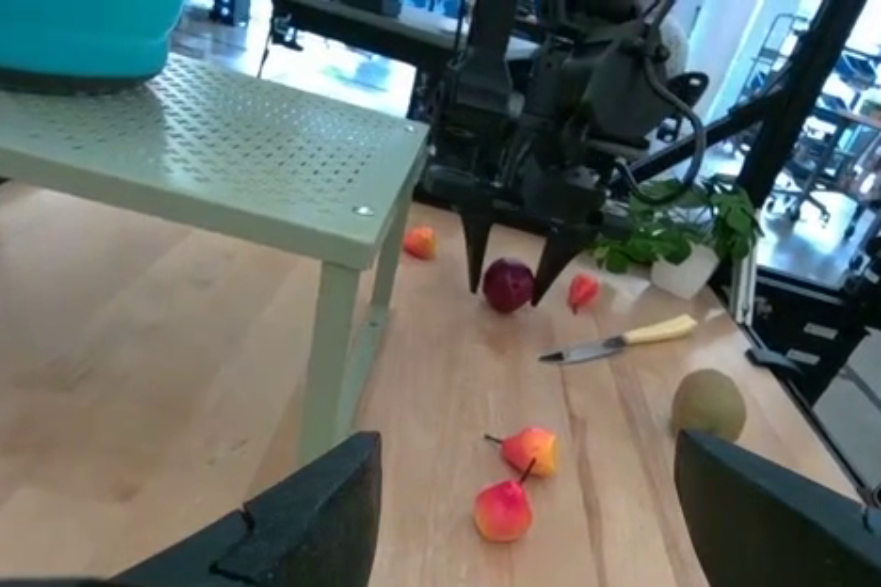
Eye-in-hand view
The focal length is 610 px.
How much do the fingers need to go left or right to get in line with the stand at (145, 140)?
0.145 metres to the left
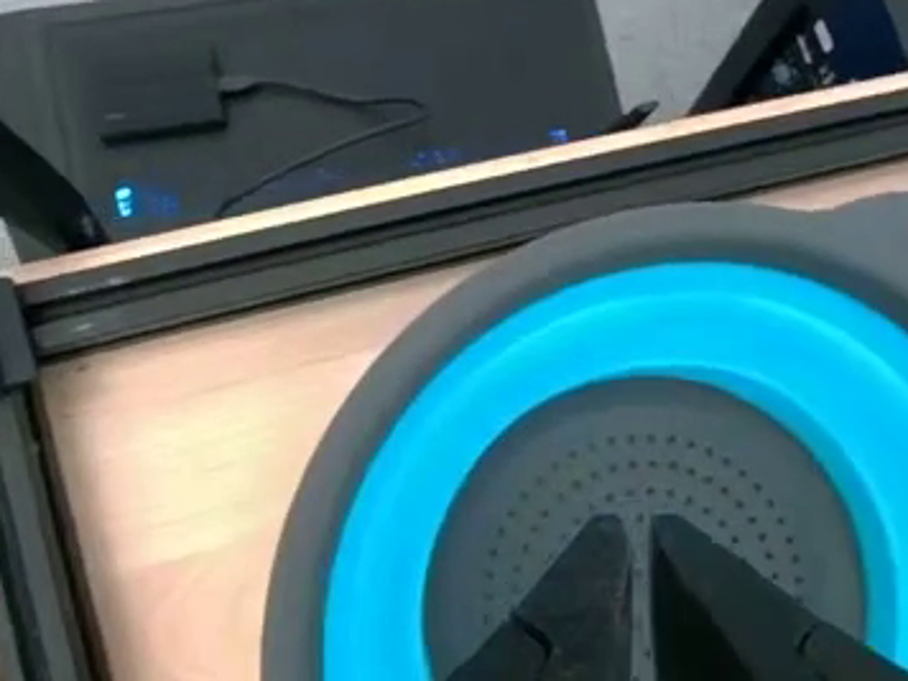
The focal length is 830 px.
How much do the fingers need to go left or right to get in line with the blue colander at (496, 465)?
0.028 metres to the left
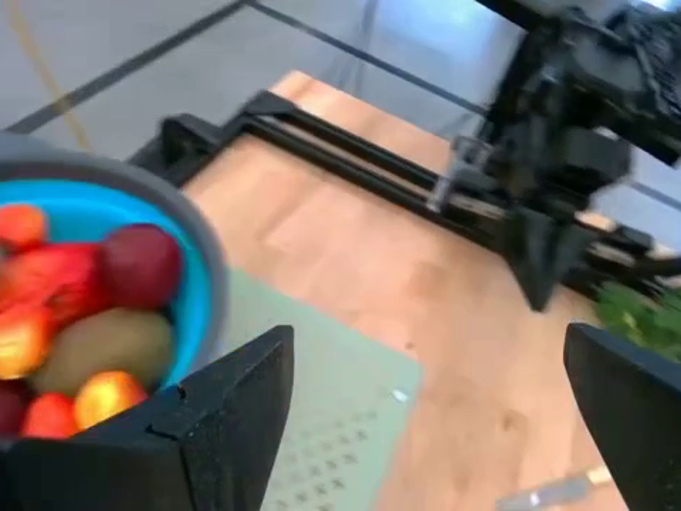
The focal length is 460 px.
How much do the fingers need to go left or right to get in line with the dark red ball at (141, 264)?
0.140 metres to the left
